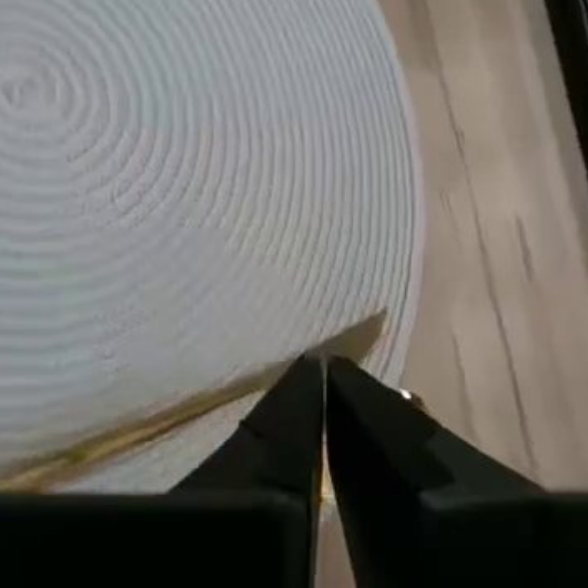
pre-approach TCP alignment for the gold-coloured utensil at pixel (132, 435) - 0.057 m left; 0.049 m down
the round white woven placemat at pixel (29, 189) lateral side vs the fingertips - left
depth of the round white woven placemat at pixel (29, 189) - 0.166 m
fingertips to the gold-coloured utensil at pixel (132, 435) along approach axis - 0.050 m
Camera frame vertical offset sign from the gripper axis for the round white woven placemat at pixel (29, 189) - up
